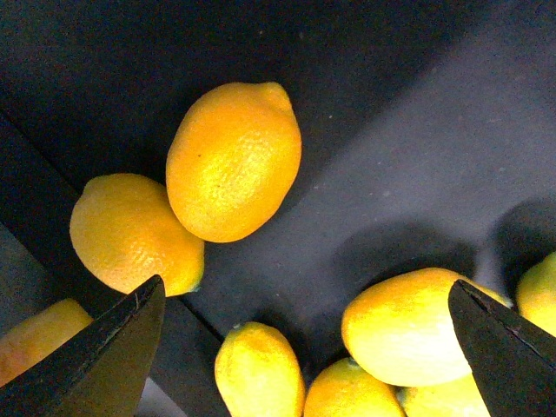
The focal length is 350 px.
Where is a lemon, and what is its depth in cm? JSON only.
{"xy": [259, 381], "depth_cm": 20.6}
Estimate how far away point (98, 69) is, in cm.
23.5
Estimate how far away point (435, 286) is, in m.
0.173
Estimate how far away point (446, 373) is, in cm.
16.9
